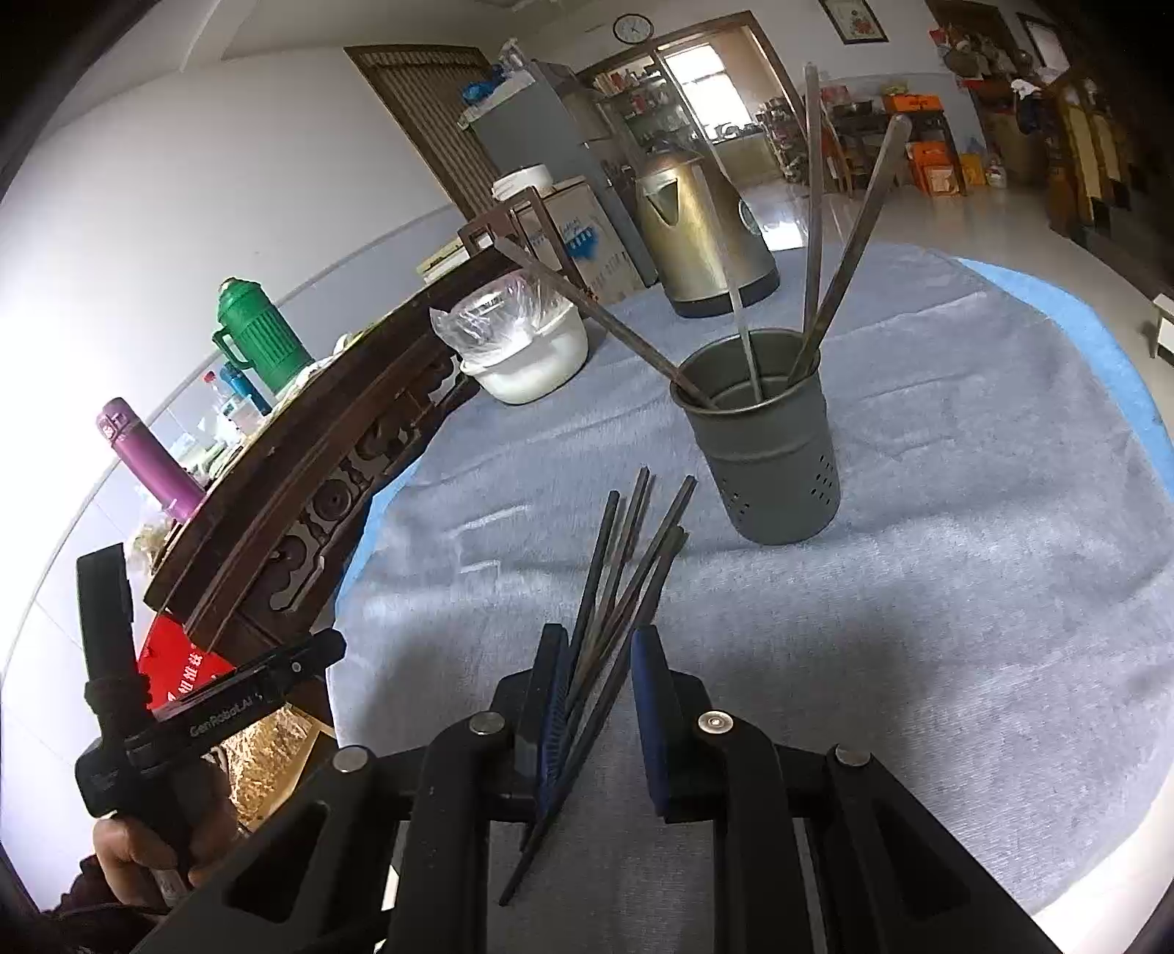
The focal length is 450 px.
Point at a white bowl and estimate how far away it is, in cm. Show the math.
Location: (548, 362)
Opposite edges: (485, 388), (585, 332)
Span in the image = sqrt((585 - 485)^2 + (388 - 332)^2) = 115 px
True span: about 15.0 cm
Distance from the camera = focal length * true span / span in the image = 450 * 15.0 / 115 = 58.7 cm
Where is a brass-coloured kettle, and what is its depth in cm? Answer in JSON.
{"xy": [682, 243], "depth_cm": 45.6}
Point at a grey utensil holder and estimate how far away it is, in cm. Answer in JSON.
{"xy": [768, 455], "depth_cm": 20.3}
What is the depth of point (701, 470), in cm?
32.8
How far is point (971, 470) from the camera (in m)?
0.203
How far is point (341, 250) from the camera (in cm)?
148.5
